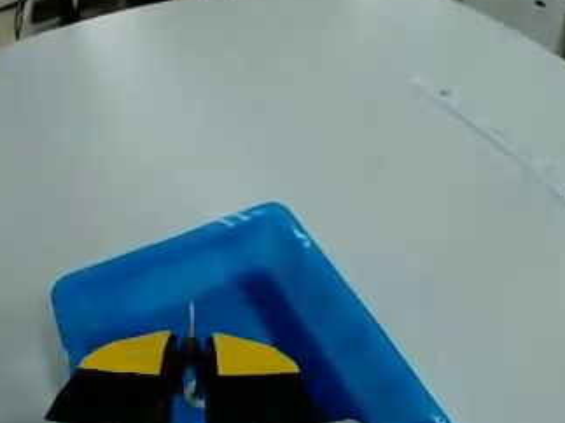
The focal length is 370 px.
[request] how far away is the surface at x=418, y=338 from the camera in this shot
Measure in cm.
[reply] Roughly 20.6 centimetres from the viewpoint.
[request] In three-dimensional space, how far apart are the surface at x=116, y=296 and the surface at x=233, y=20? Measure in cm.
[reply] Approximately 48.1 centimetres.
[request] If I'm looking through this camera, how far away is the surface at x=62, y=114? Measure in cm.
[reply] The depth is 31.0 centimetres.
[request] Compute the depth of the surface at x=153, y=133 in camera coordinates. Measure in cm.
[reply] Estimated at 30.3 centimetres.
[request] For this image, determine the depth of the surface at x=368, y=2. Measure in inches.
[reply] Estimated at 25.5 inches.
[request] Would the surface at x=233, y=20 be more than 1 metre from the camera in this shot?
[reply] No.
